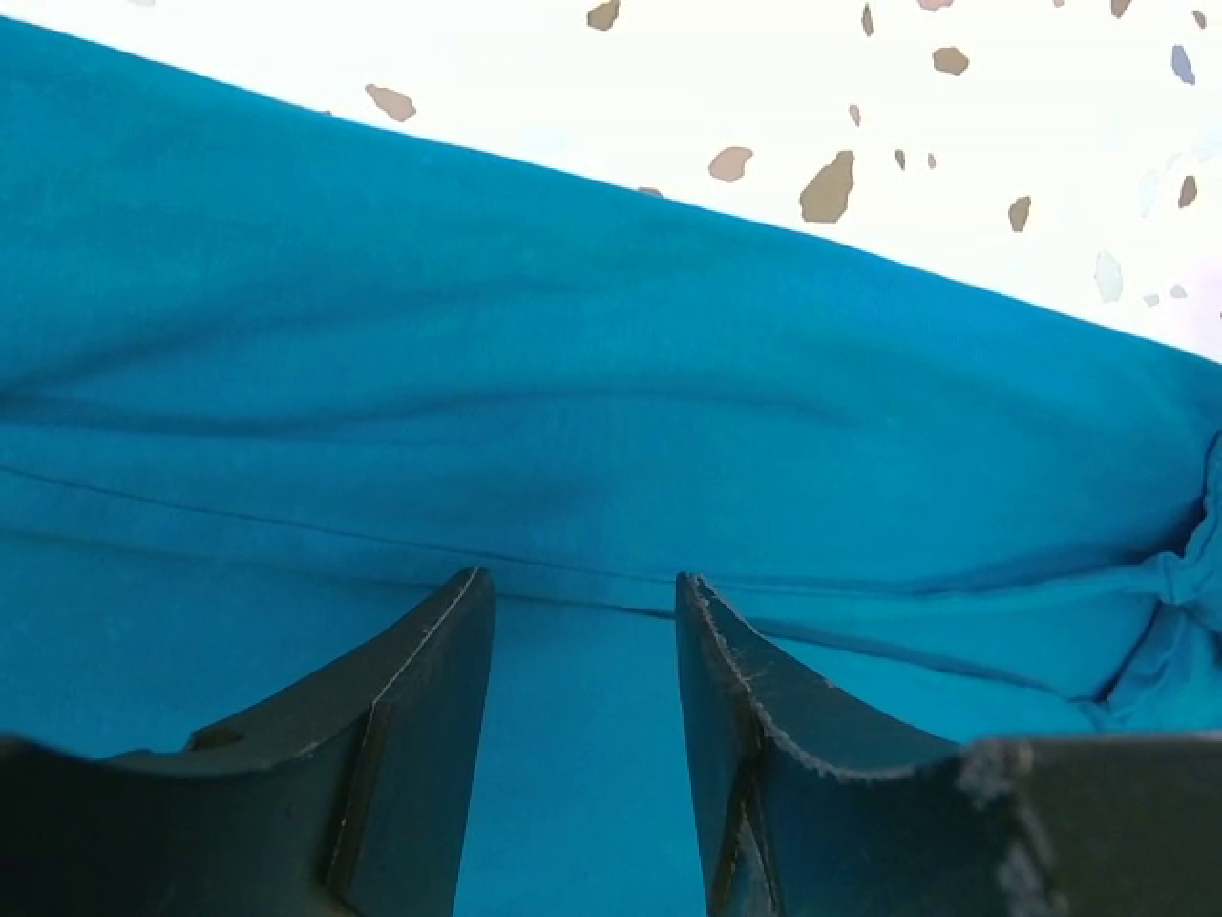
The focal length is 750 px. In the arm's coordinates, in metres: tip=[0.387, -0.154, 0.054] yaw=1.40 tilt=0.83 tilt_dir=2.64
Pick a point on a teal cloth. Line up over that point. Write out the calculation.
Teal cloth: pixel (325, 362)
Spot straight below the gripper: (533, 551)
Error right in the image: about -0.048 m
Error up in the image: about 0.045 m
Image right, in the arm's axes = (cos(yaw), sin(yaw)) = (cos(1.40), sin(1.40)) = (0.170, 0.985)
Image up, in the arm's axes = (-sin(yaw), cos(yaw)) = (-0.985, 0.170)
Move = error right * image right + error up * image up = -0.048 * (0.170, 0.985) + 0.045 * (-0.985, 0.170) = (-0.052, -0.040) m
Goal = tip + move = (0.387, -0.154) + (-0.052, -0.040) = (0.335, -0.194) m
Distance to move = sqrt((-0.052)^2 + (-0.040)^2) = 0.066 m
Lined up before the move (within 0.02 m)? 0.066 >= 0.02, so no
